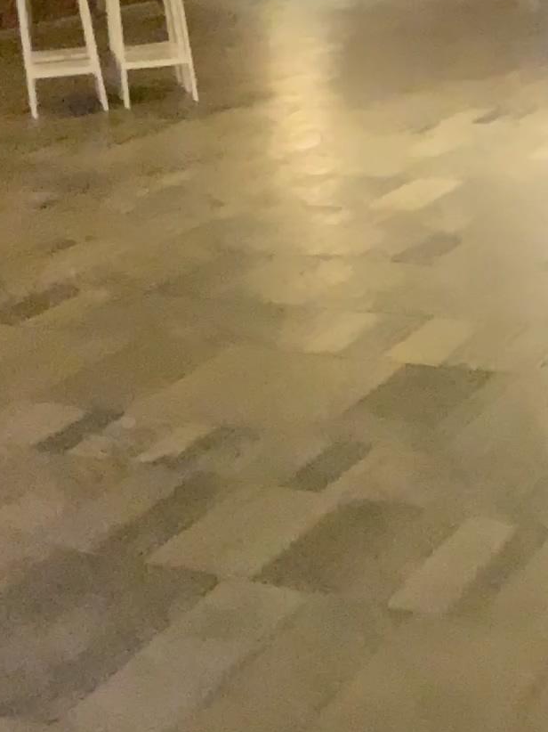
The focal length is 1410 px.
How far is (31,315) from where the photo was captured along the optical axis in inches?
198

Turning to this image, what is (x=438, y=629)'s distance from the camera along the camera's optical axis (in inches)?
109

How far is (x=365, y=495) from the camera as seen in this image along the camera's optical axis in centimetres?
340

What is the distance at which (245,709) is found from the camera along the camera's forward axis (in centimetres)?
257

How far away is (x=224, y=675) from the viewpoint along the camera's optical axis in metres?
2.69

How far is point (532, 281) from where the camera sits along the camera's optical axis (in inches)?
191

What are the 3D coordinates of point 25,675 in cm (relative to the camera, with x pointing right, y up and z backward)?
(-48, -60, -276)

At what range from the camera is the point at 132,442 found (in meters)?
3.87

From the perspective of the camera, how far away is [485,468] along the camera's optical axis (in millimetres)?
3482

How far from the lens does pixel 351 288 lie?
496 cm
